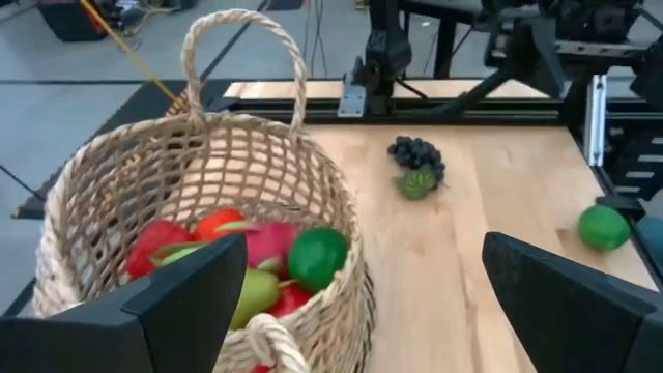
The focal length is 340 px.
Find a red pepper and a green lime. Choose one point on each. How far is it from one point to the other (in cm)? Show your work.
Red pepper: at (162, 233), depth: about 42.2 cm
Green lime: at (604, 229), depth: about 42.7 cm
Difference across the image: about 56.6 cm
Depth difference = 42.7 - 42.2 = 0.5 cm
Distance = sqrt(difference across the image^2 + depth difference^2) = sqrt(56.6^2 + 0.5^2) = 56.6 cm
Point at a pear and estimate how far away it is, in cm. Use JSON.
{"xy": [261, 290], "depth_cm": 31.8}
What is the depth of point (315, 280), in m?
0.335
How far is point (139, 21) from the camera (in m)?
3.814
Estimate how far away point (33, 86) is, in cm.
298.6
